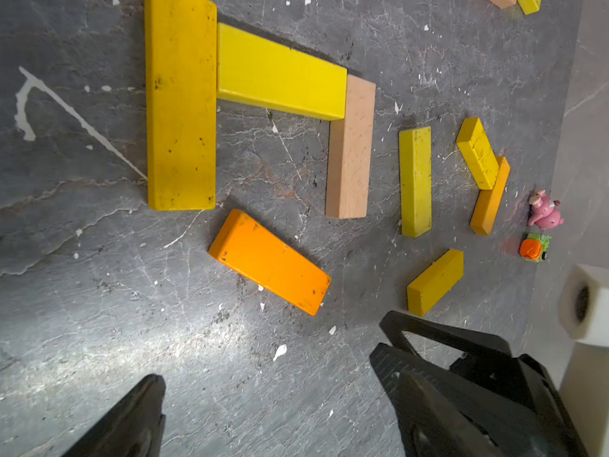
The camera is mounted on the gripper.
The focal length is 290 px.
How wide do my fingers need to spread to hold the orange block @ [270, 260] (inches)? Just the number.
1.1
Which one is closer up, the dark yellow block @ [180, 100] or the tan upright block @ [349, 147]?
dark yellow block
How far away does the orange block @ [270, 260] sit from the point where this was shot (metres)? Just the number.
0.174
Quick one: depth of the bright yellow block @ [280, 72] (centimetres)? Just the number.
15.9
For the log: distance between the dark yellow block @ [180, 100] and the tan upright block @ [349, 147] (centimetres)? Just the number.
11.3
